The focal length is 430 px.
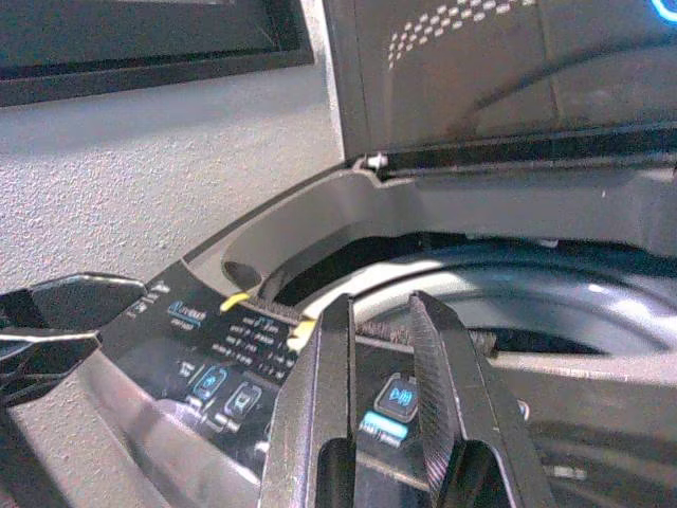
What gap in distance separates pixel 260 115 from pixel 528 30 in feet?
1.33

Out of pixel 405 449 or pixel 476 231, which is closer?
pixel 405 449

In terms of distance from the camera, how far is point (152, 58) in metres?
0.53

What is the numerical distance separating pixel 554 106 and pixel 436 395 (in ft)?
1.36

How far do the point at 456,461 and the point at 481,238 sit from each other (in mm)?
494

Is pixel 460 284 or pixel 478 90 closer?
pixel 478 90

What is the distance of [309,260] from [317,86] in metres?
0.39

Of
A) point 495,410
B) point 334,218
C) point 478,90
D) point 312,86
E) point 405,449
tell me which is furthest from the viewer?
point 312,86

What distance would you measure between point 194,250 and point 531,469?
0.41 m

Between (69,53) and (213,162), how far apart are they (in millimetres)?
210

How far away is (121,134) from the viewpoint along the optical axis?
1.716 ft

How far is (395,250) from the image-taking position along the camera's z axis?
56.5cm

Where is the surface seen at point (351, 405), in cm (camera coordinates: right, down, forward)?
(0.2, 2.6, 7.2)

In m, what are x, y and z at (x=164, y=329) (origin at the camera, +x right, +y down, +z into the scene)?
(-0.123, 0.057, 0.304)

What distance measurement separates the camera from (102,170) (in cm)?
51.2

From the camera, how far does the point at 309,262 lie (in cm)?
51.0

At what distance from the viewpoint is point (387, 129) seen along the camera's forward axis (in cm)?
53.8

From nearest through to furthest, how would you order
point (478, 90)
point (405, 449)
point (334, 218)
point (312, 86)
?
point (405, 449)
point (478, 90)
point (334, 218)
point (312, 86)

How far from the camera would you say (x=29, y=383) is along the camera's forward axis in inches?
6.33

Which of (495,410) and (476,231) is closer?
(495,410)

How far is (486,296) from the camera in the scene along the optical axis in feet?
1.73

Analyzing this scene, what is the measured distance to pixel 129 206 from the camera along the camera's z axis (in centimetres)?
54.0

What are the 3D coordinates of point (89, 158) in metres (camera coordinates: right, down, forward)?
(-0.289, -0.105, 0.500)
